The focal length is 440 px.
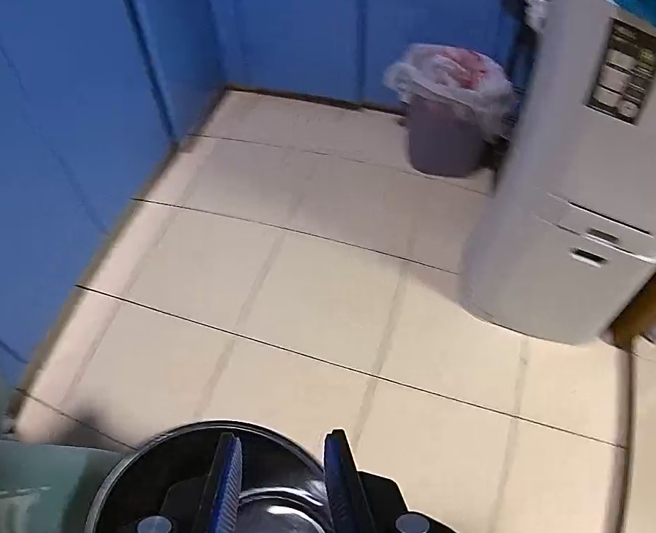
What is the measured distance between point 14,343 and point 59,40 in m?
0.635

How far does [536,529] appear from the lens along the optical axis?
2.124 feet

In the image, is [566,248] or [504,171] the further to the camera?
[504,171]

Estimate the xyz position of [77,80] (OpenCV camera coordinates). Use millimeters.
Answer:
(-502, -414, 752)

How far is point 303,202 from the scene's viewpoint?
3.634 feet

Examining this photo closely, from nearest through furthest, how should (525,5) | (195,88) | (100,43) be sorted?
(100,43) → (525,5) → (195,88)

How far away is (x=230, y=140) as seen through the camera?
1.264 meters

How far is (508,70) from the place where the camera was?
106.6 cm

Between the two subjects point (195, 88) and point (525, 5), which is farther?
point (195, 88)

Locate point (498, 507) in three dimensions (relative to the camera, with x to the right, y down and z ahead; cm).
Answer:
(32.9, 42.8, 67.7)

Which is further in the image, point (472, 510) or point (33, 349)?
point (33, 349)

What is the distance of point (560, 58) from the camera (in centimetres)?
46.8

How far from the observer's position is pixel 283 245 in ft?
3.355

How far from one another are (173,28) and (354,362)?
3.153ft

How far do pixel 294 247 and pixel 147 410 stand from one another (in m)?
0.491

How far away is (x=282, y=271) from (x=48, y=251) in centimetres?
52.3

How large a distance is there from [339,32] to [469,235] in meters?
0.673

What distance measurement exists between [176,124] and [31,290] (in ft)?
2.053

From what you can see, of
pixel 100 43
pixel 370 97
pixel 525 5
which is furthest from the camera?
pixel 370 97

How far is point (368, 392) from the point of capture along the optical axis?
813 mm

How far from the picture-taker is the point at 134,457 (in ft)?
1.008

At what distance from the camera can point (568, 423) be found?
0.771 metres

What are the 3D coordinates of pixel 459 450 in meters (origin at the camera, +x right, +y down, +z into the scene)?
(0.254, 0.335, 0.744)
